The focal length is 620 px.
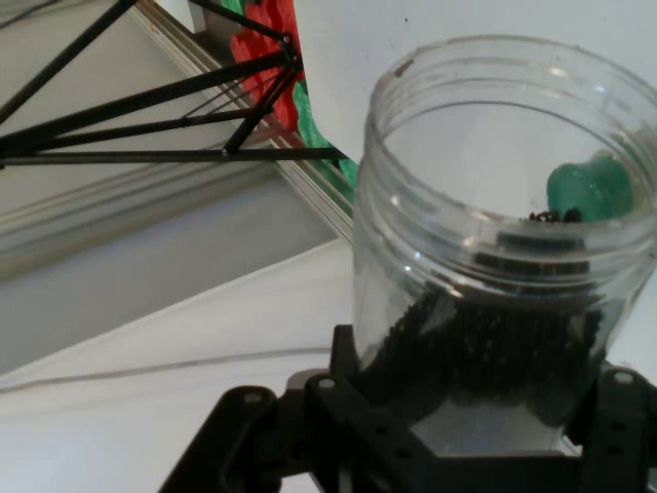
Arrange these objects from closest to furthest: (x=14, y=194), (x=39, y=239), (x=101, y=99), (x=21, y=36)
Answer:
1. (x=39, y=239)
2. (x=14, y=194)
3. (x=101, y=99)
4. (x=21, y=36)

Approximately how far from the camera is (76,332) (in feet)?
2.96

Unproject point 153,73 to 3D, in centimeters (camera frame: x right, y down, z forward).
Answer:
(-47.7, -47.3, 170.3)

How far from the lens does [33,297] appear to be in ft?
3.21

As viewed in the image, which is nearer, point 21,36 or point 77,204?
point 77,204

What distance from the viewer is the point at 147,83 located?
5.429 feet

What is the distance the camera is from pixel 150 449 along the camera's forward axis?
0.73m

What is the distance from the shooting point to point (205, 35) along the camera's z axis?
5.444ft

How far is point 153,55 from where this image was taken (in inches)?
70.94

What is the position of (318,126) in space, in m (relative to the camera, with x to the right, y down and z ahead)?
(-0.013, -0.160, 0.825)

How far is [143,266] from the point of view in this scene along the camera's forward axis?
3.298ft

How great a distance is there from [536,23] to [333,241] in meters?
0.62

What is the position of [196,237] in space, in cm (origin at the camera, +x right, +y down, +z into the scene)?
(-22.3, -1.5, 105.0)

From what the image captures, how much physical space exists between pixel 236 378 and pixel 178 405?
77 mm

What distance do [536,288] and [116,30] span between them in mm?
2122

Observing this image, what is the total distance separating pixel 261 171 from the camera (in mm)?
1177

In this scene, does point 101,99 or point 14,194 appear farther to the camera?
point 101,99

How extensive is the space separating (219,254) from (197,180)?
19.5 centimetres

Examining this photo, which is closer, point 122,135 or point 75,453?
point 75,453

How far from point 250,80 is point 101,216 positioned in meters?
0.39

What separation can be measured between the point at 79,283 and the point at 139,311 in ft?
0.46

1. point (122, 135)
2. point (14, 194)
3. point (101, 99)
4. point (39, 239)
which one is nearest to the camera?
point (122, 135)

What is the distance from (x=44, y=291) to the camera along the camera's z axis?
0.99 metres
